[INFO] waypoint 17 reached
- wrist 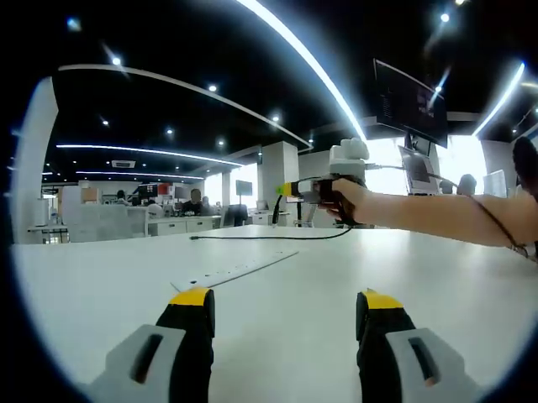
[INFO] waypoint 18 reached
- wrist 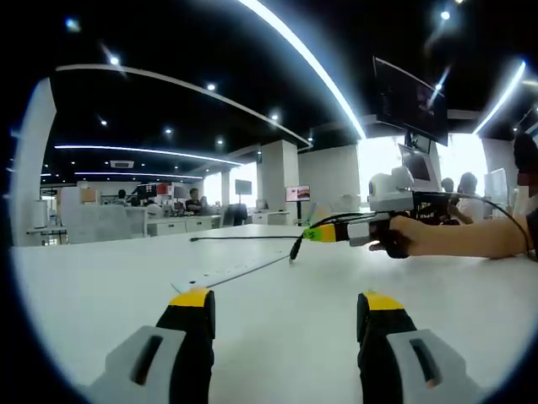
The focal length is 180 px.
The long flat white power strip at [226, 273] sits 29.3 cm from the camera.
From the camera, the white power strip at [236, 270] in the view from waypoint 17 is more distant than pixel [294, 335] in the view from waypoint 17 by 17.4 cm.
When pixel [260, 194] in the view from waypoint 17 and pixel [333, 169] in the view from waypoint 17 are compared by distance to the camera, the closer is pixel [333, 169] in the view from waypoint 17.
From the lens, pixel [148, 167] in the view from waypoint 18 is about 557.8 cm away.
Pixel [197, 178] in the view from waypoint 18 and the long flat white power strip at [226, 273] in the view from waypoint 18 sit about 688.8 cm from each other.
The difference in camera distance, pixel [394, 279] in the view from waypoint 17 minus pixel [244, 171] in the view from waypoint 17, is -643.5 cm.
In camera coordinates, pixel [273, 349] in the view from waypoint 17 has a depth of 11.1 cm.
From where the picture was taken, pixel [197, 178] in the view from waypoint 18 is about 652.6 cm away.
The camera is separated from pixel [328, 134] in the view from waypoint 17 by 447.0 cm.
